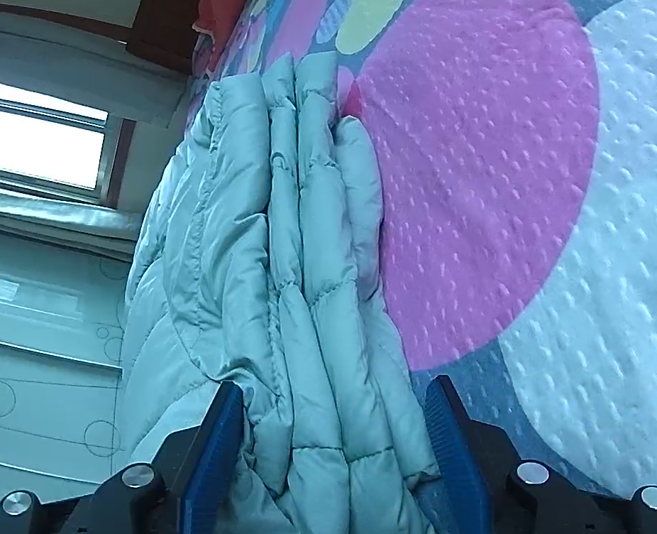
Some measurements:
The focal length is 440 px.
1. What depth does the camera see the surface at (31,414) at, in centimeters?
174.6cm
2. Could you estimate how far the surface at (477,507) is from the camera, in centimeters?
7.1cm
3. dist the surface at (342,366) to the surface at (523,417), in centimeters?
5.9cm
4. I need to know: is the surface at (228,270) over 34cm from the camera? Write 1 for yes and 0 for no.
0
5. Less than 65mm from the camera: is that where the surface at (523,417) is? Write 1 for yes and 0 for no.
0
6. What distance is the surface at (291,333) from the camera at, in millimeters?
144mm
